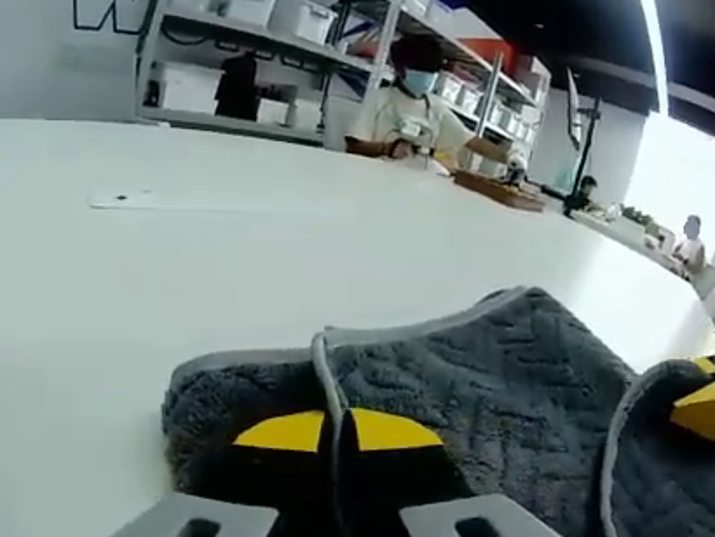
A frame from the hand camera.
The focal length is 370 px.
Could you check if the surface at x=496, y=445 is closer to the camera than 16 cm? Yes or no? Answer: yes
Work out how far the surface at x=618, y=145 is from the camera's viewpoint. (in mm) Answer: 3953
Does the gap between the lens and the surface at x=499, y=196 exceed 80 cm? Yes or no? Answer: yes
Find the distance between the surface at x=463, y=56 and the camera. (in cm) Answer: 295.8
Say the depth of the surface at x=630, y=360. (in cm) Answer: 27.2
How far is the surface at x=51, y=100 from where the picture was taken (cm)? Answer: 139.6
